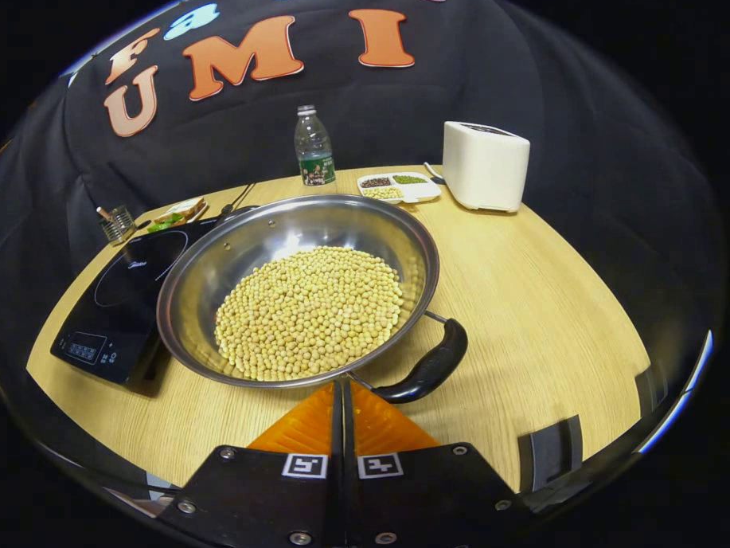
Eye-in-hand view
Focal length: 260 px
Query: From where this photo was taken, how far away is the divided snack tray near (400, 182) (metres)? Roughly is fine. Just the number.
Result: 0.51
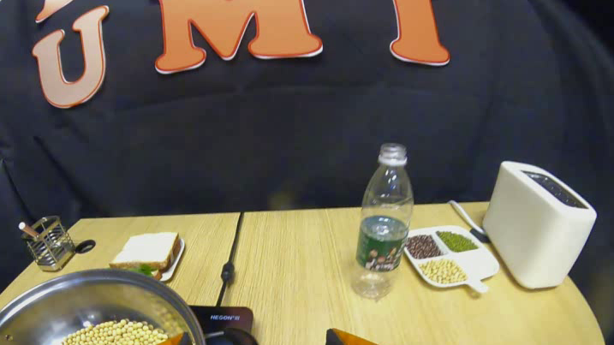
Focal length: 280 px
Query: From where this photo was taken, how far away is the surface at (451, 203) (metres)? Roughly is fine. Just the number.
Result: 0.61
